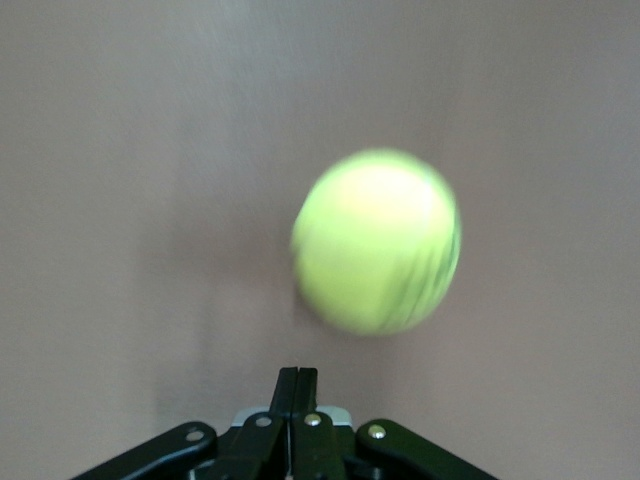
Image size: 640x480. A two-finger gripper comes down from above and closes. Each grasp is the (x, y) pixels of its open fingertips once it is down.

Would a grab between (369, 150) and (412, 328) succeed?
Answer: Yes

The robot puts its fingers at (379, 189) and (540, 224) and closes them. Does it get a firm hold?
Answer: No

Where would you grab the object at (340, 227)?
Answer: [[331, 330], [412, 159]]

